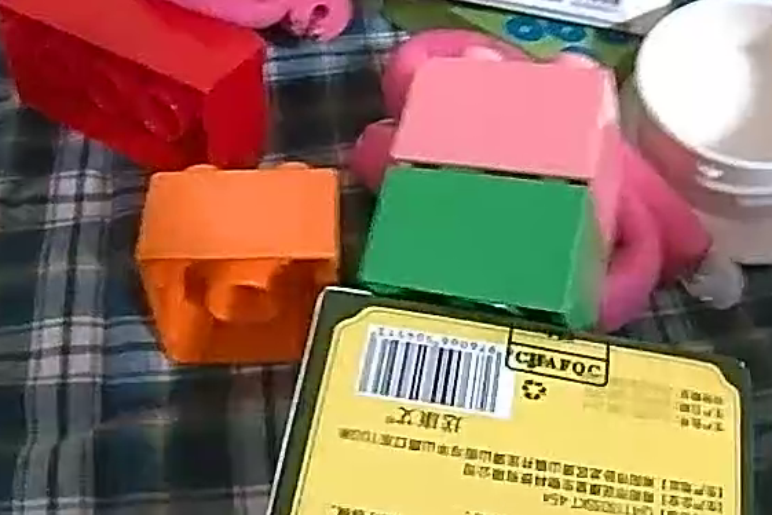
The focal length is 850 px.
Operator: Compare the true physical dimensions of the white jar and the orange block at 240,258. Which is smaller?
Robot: The orange block.
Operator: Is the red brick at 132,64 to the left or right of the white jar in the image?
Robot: Left.
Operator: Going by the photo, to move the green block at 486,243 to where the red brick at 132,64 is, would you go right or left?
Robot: Left.
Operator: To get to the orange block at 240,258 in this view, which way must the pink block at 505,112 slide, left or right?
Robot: Left.
